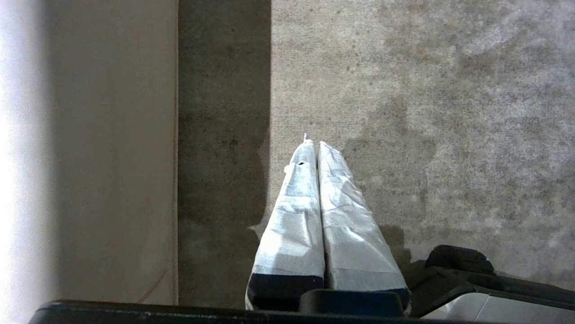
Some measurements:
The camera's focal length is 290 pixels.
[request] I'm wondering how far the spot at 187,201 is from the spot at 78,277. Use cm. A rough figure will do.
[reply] 39 cm
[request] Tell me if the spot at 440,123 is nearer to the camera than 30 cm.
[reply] no
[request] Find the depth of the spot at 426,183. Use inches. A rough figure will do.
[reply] 23 in
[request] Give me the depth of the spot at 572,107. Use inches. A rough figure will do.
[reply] 23 in
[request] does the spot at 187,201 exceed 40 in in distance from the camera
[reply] no
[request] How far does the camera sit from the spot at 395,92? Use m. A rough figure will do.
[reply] 0.58 m
